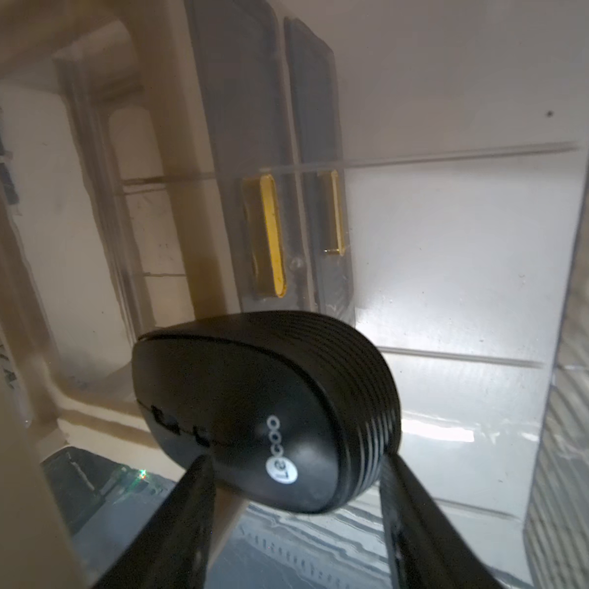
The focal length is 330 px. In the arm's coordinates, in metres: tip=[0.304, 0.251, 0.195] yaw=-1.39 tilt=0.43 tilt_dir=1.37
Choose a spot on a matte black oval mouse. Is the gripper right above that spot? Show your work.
Matte black oval mouse: at (263, 403)
Going straight down, the gripper lands at: (303, 457)
Gap right in the picture ≈ -0.015 m
Gap up in the picture ≈ 0.012 m
Picture right, in the arm's axes = (cos(yaw), sin(yaw)) = (cos(-1.39), sin(-1.39)) = (0.180, -0.984)
Picture up, in the arm's axes = (-sin(yaw), cos(yaw)) = (0.984, 0.180)
Move = gap right * picture right + gap up * picture up = -0.015 * (0.180, -0.984) + 0.012 * (0.984, 0.180) = (0.009, 0.017) m
New position = tip + move = (0.304, 0.251) + (0.009, 0.017) = (0.313, 0.268) m
Distance to move = sqrt(0.009^2 + 0.017^2) = 0.019 m
Lined up (within 0.02 m)? 0.019 < 0.02, so yes
